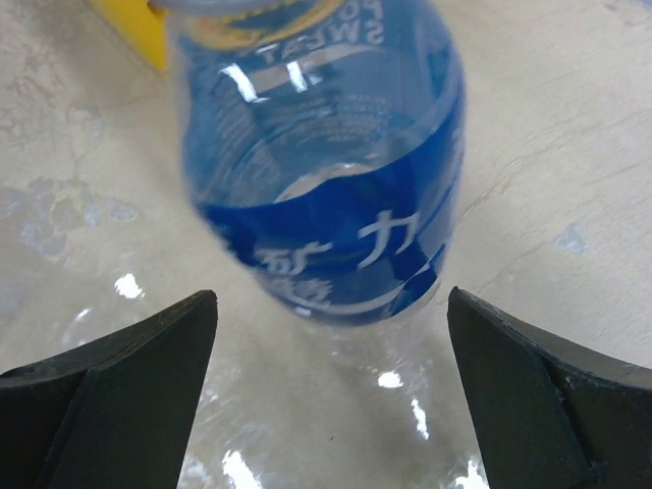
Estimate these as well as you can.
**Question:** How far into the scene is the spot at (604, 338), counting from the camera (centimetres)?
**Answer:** 20.1 centimetres

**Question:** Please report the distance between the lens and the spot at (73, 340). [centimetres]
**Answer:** 23.4 centimetres

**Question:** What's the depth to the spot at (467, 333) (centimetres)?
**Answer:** 12.6 centimetres

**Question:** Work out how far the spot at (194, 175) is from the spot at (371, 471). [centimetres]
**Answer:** 20.6 centimetres

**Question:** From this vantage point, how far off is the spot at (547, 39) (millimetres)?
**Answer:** 276 millimetres

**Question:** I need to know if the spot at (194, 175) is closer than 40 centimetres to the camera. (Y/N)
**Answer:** Y

